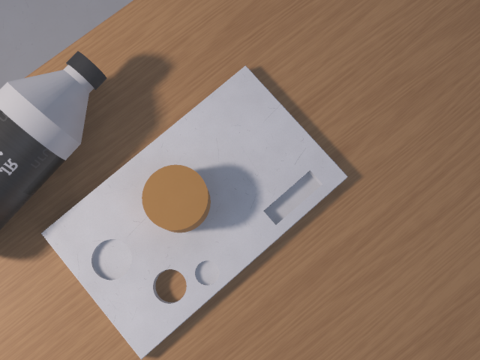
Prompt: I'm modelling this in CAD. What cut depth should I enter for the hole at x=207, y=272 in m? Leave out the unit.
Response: 0.004

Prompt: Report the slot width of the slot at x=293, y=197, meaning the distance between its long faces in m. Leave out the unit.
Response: 0.015

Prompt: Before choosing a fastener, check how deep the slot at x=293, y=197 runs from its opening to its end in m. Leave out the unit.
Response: 0.008

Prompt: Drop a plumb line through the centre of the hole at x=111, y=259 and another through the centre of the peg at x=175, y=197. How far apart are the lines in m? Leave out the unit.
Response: 0.071

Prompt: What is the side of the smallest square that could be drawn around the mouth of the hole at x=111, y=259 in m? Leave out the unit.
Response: 0.032

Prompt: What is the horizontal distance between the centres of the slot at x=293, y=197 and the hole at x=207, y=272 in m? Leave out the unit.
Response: 0.092

